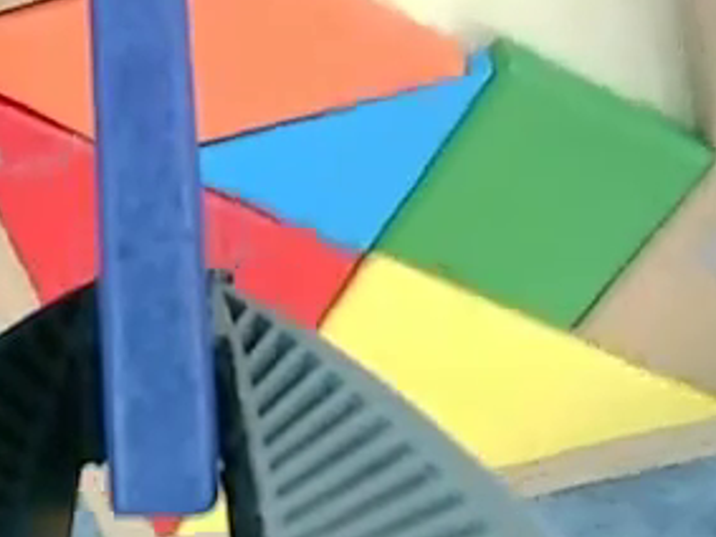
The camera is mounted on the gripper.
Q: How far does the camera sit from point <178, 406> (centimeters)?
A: 10.4 cm
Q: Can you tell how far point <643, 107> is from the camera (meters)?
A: 0.168 m
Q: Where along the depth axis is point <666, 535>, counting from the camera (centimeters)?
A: 22.9 cm
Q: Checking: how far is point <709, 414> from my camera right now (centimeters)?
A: 20.0 cm
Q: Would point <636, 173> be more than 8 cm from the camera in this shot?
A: Yes
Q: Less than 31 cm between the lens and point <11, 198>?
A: Yes
